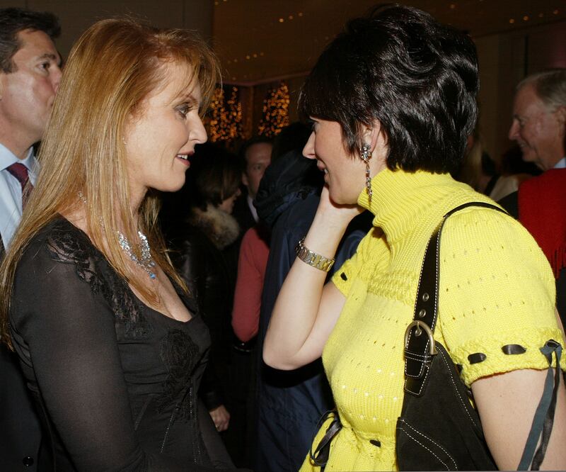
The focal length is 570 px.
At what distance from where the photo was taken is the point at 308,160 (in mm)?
2193

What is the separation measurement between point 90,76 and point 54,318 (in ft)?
1.97

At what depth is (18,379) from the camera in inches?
75.7

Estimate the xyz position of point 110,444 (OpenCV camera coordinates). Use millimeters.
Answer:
(-351, 424, 1160)

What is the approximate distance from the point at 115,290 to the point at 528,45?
8.11 meters

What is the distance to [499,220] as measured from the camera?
1.08 meters

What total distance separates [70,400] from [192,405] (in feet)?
1.54

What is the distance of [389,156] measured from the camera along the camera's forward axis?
53.1 inches

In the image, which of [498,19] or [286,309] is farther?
[498,19]

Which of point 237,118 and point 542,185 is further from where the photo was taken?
point 237,118

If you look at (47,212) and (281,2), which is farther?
(281,2)

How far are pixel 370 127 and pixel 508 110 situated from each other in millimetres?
7414

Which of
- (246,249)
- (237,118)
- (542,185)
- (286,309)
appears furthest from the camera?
(237,118)

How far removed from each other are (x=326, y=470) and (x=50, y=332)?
73 centimetres

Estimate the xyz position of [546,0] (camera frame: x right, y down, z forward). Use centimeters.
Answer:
(322, -288, 697)

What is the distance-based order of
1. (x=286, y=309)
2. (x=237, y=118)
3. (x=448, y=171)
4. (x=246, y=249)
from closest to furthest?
(x=448, y=171) → (x=286, y=309) → (x=246, y=249) → (x=237, y=118)

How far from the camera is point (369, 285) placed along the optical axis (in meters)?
1.38

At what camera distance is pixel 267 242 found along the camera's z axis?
2932 mm

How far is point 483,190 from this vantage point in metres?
4.94

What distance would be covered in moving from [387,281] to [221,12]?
7.45 m

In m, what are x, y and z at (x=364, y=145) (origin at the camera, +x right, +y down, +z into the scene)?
(0.20, -0.22, 1.37)

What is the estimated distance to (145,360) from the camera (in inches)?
51.8

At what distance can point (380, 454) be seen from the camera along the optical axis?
1234 mm
